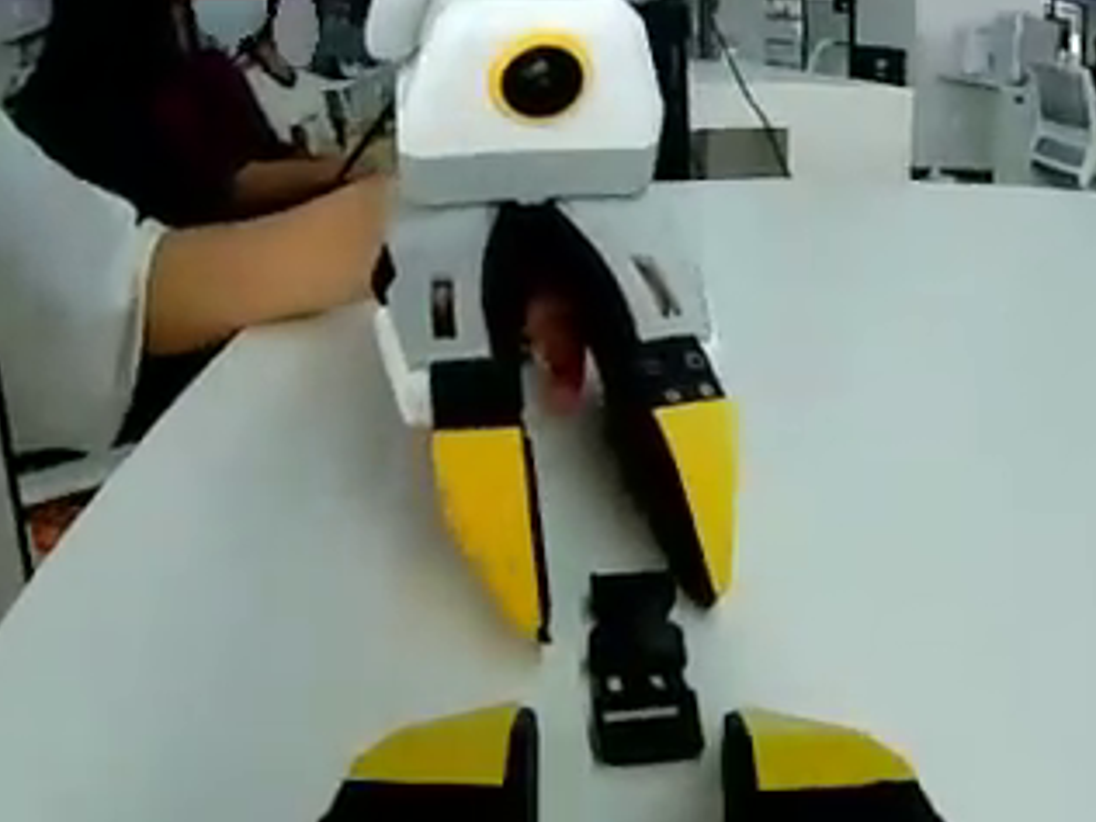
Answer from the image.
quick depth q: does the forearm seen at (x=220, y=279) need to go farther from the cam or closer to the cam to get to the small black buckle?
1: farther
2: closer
2
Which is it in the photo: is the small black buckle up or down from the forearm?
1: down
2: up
1
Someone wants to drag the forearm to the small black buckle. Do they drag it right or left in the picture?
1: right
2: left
1
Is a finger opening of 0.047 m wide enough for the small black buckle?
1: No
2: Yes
2
